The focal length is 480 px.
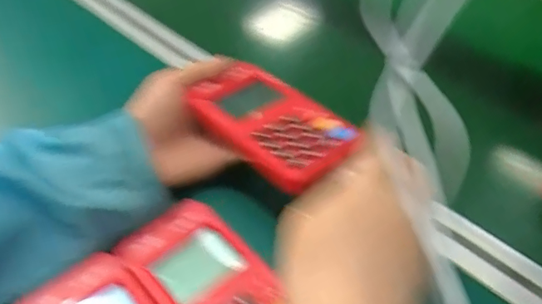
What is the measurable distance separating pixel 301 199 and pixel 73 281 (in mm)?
152

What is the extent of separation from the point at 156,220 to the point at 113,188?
0.121ft

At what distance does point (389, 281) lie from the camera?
0.267m

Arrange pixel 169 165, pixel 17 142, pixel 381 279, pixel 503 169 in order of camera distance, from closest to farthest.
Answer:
1. pixel 381 279
2. pixel 17 142
3. pixel 169 165
4. pixel 503 169

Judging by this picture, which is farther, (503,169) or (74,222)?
(503,169)

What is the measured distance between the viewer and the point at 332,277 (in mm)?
272

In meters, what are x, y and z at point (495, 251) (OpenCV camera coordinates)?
(0.159, 0.070, 0.341)

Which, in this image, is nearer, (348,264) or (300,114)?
(348,264)

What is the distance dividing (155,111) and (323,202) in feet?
0.524

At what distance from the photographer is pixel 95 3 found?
2.045 ft

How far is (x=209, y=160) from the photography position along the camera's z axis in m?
0.377

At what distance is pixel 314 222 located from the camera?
0.276 metres

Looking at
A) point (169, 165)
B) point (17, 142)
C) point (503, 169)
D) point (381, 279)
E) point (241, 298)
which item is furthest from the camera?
point (503, 169)

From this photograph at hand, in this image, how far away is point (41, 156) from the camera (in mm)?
326

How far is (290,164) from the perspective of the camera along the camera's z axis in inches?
12.47

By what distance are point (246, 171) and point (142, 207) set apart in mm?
88

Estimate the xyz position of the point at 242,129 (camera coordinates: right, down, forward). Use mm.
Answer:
(-21, -16, 346)

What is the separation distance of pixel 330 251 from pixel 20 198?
0.640ft

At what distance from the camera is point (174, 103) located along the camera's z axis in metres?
0.370

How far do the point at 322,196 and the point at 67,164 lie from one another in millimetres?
173

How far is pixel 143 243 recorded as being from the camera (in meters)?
0.323

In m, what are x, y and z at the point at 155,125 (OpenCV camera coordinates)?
(-0.089, -0.021, 0.370)

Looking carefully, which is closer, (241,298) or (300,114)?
(241,298)
